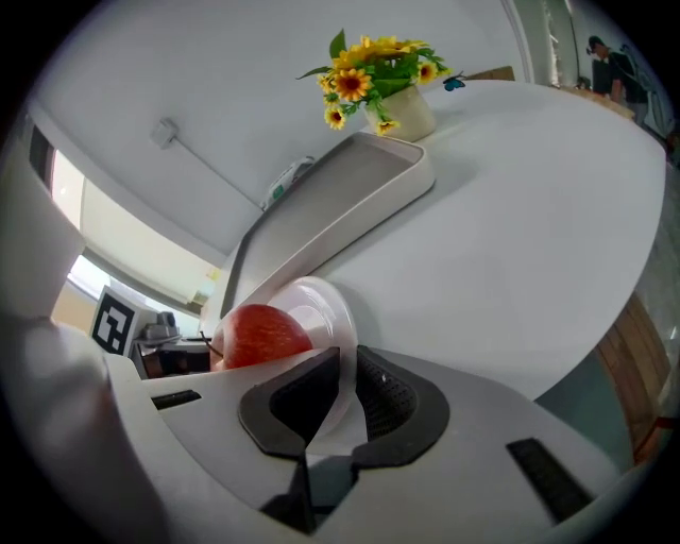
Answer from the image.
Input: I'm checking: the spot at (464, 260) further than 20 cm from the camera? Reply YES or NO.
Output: NO
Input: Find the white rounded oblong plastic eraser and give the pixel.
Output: I can't spot any white rounded oblong plastic eraser.
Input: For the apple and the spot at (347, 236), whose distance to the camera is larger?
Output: The spot at (347, 236) is farther.
